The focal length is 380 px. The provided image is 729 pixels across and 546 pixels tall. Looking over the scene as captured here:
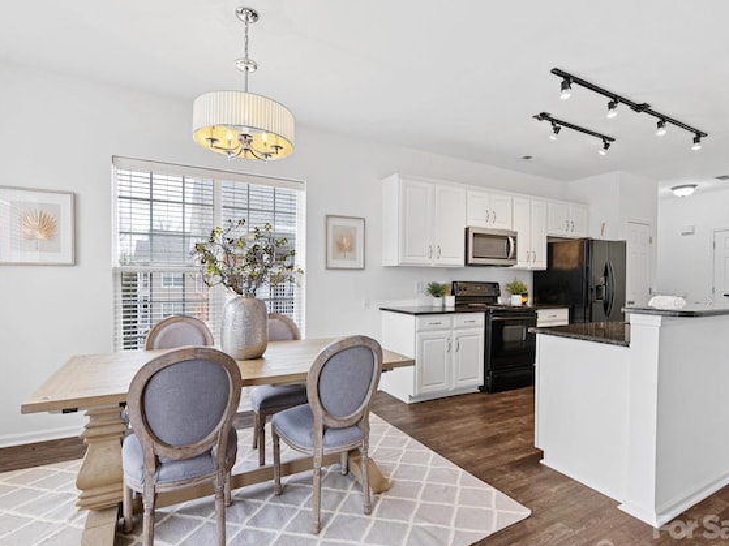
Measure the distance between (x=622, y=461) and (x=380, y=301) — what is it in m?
2.67

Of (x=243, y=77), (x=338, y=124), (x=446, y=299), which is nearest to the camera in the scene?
(x=243, y=77)

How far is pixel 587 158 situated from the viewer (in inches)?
183

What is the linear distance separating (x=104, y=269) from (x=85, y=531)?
2014 mm

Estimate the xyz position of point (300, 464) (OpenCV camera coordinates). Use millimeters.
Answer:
(-391, 1182, 2316)

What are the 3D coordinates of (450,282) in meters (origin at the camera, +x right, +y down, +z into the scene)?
(1.10, 0.12, 4.78)

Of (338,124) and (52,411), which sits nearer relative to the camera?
(52,411)

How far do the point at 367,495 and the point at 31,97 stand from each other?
3.66 m

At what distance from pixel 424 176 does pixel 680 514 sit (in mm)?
3676

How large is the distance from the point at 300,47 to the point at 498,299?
3814mm

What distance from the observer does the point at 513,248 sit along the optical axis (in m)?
4.74

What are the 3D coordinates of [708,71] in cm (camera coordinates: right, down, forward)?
(244, -143, 266)

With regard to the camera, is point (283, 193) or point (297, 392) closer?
point (297, 392)

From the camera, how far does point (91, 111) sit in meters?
3.07

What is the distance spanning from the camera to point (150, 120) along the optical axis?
10.7 ft

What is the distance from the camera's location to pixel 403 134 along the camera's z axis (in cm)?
406

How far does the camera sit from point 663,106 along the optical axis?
3.23m

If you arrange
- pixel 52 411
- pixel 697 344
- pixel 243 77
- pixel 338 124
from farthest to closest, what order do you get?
pixel 338 124
pixel 243 77
pixel 697 344
pixel 52 411

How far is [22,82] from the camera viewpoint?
2868mm

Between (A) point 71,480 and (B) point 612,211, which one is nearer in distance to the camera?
(A) point 71,480

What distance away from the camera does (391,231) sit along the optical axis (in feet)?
13.8

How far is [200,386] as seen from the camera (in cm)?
157

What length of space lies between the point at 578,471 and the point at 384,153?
349 cm
